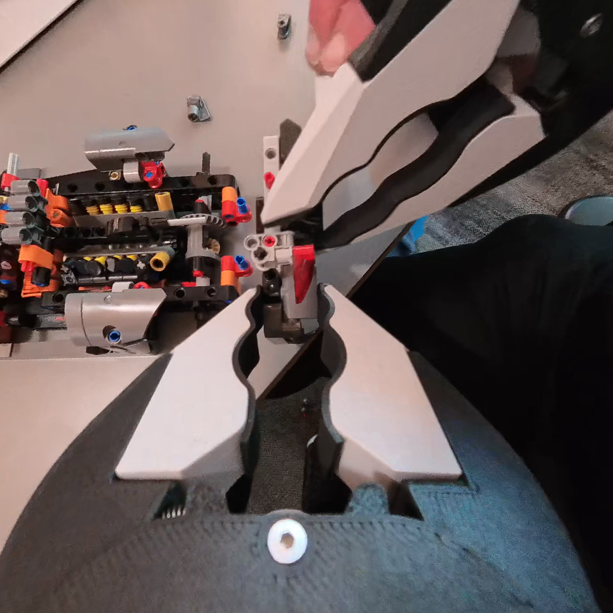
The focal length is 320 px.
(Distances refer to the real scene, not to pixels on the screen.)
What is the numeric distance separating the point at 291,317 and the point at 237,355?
0.042 meters

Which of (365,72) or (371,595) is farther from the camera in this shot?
(365,72)

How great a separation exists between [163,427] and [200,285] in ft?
0.371

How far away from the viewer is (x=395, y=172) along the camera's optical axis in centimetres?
14.6

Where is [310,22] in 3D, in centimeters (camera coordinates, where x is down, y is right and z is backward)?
(-10.4, 0.1, -12.3)

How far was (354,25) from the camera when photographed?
0.111m

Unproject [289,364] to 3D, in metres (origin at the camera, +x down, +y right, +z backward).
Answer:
(0.034, -0.011, -0.179)

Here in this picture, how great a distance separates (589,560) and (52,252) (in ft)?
1.180

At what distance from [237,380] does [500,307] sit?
11.75 inches

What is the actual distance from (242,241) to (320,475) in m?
0.162

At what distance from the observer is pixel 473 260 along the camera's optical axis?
0.345m

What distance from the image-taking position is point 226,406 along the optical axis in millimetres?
74

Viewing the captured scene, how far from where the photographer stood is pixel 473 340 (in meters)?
0.310

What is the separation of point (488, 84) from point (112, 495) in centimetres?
16.8

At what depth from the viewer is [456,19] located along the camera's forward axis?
9.1 centimetres

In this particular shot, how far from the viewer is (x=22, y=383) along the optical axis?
6.81 inches

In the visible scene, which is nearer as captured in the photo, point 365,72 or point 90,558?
point 90,558

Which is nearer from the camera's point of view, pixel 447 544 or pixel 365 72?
pixel 447 544

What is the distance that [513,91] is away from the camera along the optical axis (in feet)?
0.415

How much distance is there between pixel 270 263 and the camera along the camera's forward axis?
0.451 feet

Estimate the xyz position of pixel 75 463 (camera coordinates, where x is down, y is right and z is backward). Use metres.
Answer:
(0.032, -0.047, -0.060)
